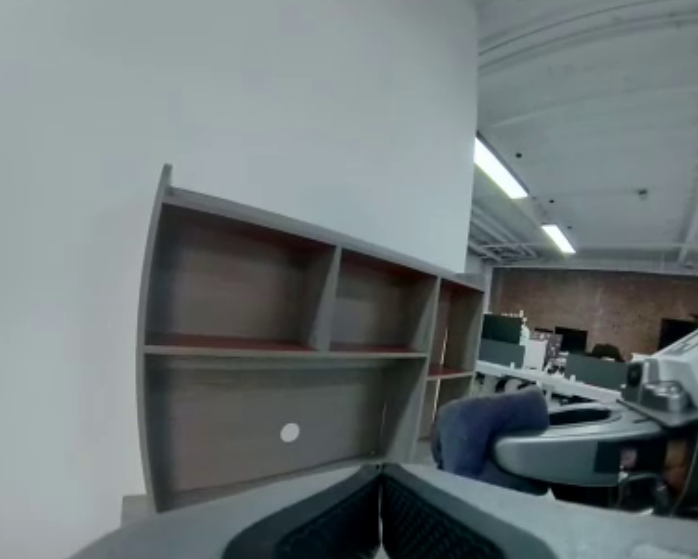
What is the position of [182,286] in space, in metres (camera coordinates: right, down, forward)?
(-0.318, 0.007, 0.512)

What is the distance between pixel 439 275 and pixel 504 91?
6.898ft

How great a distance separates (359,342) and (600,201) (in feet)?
12.367

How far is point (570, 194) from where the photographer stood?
2789mm

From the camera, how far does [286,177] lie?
64.1 centimetres

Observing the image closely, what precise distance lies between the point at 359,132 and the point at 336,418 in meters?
0.787

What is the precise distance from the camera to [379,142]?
0.797 m

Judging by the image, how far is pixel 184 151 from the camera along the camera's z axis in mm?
518

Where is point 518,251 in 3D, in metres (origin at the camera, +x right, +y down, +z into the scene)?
(2.891, -0.563, 4.341)

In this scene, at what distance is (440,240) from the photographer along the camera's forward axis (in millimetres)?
954

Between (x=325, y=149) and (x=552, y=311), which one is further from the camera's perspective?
(x=552, y=311)

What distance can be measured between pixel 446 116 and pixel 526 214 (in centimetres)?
319.3

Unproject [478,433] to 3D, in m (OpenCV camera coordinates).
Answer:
(0.079, 0.095, 0.145)

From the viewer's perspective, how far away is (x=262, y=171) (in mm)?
610

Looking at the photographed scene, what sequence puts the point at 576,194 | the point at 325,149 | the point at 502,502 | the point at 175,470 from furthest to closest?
the point at 576,194 > the point at 325,149 > the point at 175,470 > the point at 502,502

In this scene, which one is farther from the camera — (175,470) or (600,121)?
(600,121)

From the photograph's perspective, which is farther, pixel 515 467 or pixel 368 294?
pixel 368 294

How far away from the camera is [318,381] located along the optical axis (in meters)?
0.671

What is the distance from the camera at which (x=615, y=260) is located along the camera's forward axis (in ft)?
12.119

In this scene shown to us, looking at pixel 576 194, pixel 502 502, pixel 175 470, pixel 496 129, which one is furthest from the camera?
pixel 576 194

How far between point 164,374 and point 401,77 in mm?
1067

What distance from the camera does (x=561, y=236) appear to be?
127.96 inches

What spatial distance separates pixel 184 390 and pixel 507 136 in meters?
3.014
